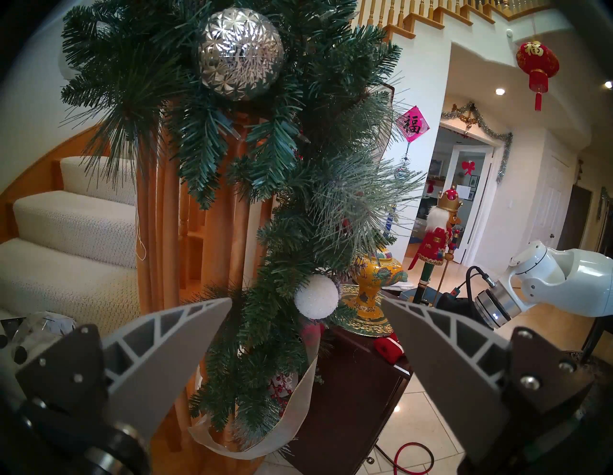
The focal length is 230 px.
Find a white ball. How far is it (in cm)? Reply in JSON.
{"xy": [316, 299], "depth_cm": 33.9}
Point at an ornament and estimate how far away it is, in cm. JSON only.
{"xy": [241, 47], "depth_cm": 15.0}
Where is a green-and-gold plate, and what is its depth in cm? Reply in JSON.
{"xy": [377, 327], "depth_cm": 57.0}
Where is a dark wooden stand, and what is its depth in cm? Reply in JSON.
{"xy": [354, 403], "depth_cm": 52.9}
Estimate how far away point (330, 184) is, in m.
0.254
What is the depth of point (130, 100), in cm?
15.4
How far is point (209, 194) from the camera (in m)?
0.235
